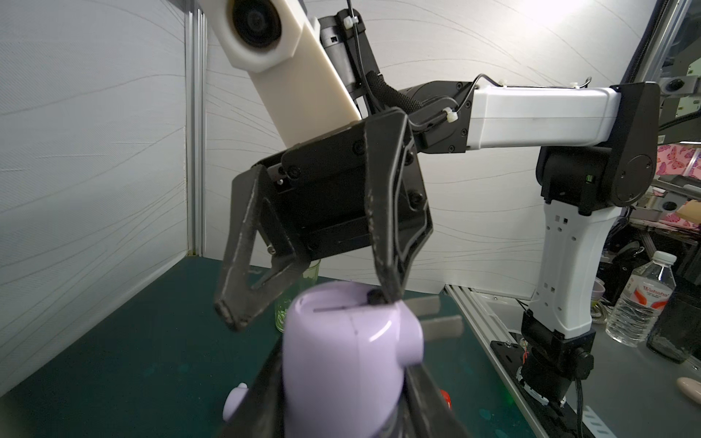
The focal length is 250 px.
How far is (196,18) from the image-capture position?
53.4 centimetres

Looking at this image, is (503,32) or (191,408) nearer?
(191,408)

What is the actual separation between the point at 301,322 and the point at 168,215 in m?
0.67

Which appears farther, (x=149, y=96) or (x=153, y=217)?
(x=153, y=217)

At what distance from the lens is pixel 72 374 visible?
1.097 feet

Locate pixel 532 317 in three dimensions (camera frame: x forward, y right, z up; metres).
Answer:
(0.406, 0.309, -0.165)

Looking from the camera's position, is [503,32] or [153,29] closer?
[153,29]

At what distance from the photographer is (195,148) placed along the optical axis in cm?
61.4

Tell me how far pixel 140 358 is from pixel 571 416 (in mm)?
668

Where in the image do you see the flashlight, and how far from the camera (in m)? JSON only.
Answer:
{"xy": [349, 353], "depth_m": 0.067}

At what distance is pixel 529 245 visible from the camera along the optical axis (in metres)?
0.70

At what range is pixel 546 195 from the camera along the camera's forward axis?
1.127 feet

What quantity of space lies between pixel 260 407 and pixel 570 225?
0.42 m

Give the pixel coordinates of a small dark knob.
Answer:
[373,298]

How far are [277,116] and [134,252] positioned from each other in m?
0.56

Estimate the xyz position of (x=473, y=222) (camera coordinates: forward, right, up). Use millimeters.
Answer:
(676, 351, -28)

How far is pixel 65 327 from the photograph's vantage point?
1.304 ft

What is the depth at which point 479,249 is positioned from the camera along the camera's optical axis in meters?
0.70

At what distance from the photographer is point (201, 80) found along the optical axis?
581 millimetres
